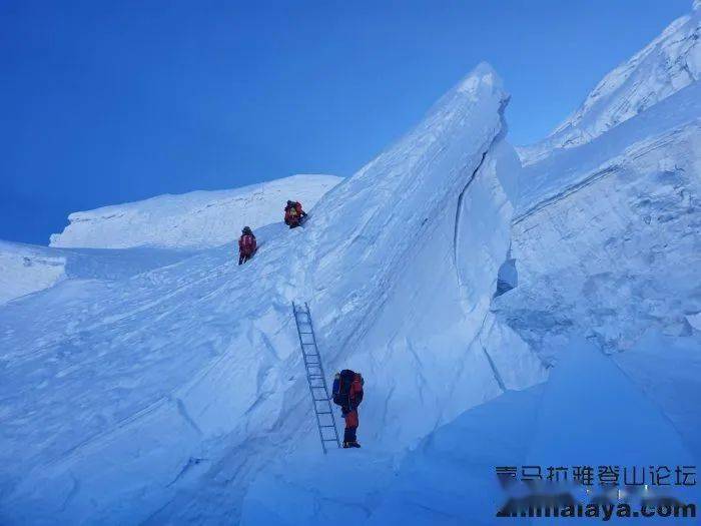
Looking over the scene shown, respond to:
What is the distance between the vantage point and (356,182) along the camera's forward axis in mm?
10773

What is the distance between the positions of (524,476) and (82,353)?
314 inches

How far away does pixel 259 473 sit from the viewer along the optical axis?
6.18 meters

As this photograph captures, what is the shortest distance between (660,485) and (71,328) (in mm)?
11001

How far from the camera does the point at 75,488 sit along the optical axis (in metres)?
5.67

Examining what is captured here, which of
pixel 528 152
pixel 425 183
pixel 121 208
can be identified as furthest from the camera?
pixel 121 208

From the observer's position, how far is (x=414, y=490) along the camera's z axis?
470cm

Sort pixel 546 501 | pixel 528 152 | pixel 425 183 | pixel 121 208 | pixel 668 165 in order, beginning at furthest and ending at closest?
pixel 121 208 > pixel 528 152 > pixel 425 183 > pixel 668 165 > pixel 546 501

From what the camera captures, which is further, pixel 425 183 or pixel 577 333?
pixel 425 183

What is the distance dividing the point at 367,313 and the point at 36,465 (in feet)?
16.7

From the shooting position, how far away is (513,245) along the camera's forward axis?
9164 millimetres

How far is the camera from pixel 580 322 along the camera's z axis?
793 cm

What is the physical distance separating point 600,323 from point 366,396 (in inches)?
160

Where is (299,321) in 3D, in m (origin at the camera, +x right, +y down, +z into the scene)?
(-0.81, 0.93, 7.52)

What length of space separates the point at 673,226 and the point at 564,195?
1.80 m

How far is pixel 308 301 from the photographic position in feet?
25.6

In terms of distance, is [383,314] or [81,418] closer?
[81,418]

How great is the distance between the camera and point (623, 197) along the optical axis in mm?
7879

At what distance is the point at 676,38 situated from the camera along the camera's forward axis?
26344 millimetres

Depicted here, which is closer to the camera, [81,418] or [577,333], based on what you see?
[81,418]

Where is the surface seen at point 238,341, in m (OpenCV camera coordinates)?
(-1.74, 1.22, 7.31)

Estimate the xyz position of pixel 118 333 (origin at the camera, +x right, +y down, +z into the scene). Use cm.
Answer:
(-453, 137, 915)

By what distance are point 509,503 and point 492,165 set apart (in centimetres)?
854
